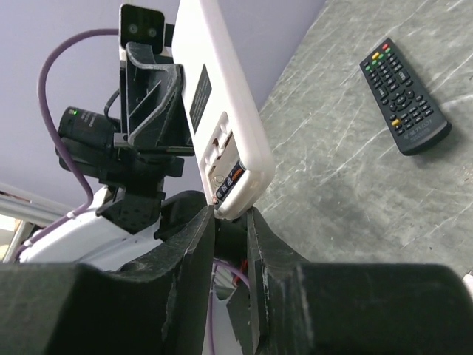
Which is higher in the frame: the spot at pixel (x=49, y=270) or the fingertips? The fingertips.
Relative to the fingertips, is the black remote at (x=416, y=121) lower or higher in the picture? Higher.
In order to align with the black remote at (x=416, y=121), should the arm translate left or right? Right.
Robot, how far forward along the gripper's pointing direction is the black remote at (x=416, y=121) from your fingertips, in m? ~0.138 metres.
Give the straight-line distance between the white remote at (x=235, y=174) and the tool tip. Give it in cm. ~2.9 centimetres.
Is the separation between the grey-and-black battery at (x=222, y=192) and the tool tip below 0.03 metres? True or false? True.
